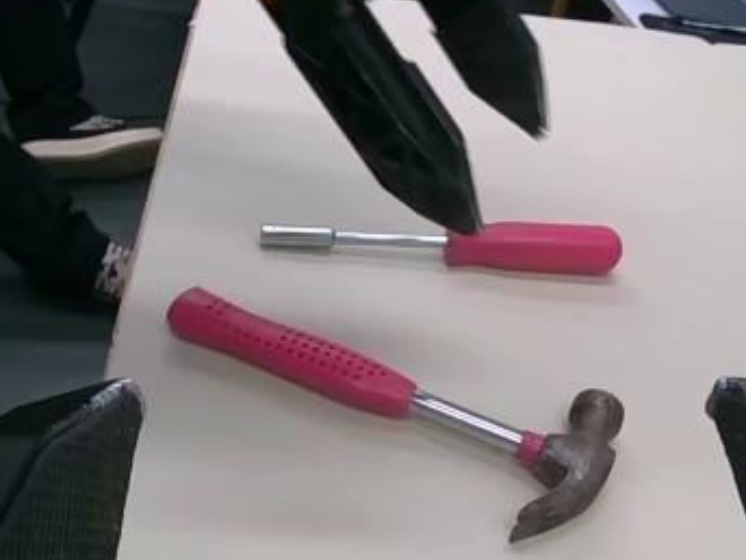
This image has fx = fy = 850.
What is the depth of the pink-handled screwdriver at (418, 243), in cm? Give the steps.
Actual span ≈ 17.0 cm
Edge pixels: (260, 237), (620, 251)
Apparent span = √((620 − 260)² + (251 − 237)²) = 360 px
Distance = focal length × actual span / apparent span = 850 × 17.0 / 360 = 40.1 cm
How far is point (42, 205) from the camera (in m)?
1.11
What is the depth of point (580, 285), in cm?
40.2
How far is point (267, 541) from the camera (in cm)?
28.1
